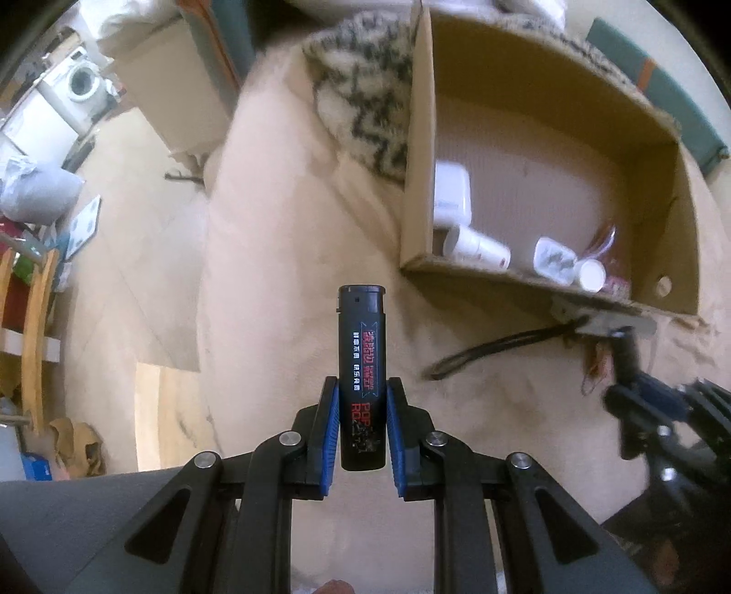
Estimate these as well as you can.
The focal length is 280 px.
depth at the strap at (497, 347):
7.6 in
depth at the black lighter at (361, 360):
4.3 in
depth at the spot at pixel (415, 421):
3.4 in
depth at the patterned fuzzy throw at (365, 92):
7.8 in
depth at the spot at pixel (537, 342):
7.6 in
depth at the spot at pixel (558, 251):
6.6 in
